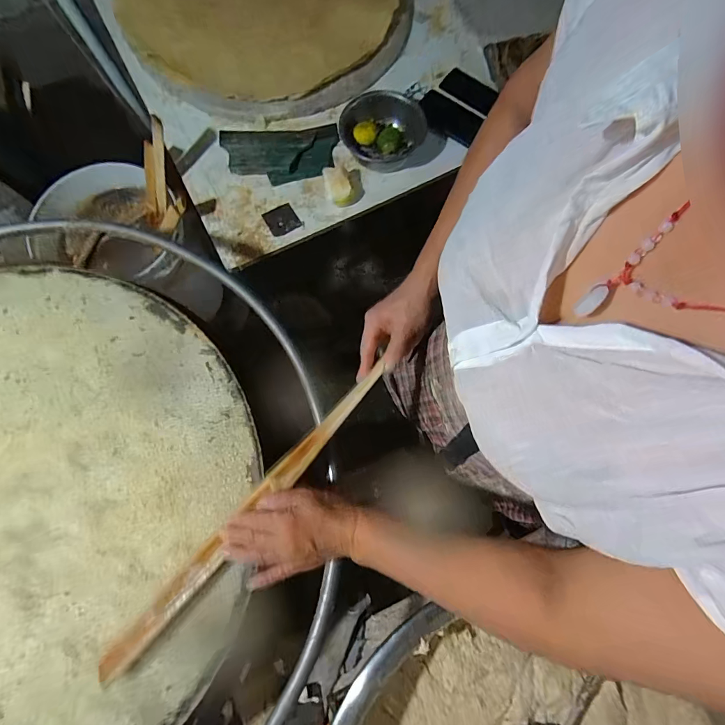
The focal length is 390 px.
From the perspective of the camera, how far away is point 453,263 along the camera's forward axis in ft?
0.96

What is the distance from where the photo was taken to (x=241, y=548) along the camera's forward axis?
43.1 cm

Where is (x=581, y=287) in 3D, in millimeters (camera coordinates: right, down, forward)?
(133, -45, 237)

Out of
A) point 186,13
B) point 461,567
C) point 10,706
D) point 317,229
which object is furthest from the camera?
point 186,13

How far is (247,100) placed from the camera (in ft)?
2.66

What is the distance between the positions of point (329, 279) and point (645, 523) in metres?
1.32

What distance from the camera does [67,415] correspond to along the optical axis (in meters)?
0.50

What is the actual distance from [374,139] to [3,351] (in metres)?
0.71

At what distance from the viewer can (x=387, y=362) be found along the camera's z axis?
0.49 metres

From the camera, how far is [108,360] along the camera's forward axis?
20.39 inches

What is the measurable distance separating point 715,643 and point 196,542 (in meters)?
0.47

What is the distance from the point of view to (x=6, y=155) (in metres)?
0.84

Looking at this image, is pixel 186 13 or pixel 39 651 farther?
pixel 186 13

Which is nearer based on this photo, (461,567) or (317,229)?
(461,567)

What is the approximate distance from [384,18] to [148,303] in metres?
1.24

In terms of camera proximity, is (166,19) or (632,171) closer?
(632,171)

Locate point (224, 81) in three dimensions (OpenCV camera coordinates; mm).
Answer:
(-309, -626, 879)

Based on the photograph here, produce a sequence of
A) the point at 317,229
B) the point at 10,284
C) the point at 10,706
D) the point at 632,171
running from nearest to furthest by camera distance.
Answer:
the point at 632,171 < the point at 10,706 < the point at 10,284 < the point at 317,229

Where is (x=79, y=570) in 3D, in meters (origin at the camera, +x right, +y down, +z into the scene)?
(-0.329, 0.242, 0.459)

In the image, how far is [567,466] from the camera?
0.23 meters

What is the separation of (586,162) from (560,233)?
0.124 feet

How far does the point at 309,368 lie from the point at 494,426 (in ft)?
3.55

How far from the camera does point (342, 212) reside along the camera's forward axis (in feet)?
2.56
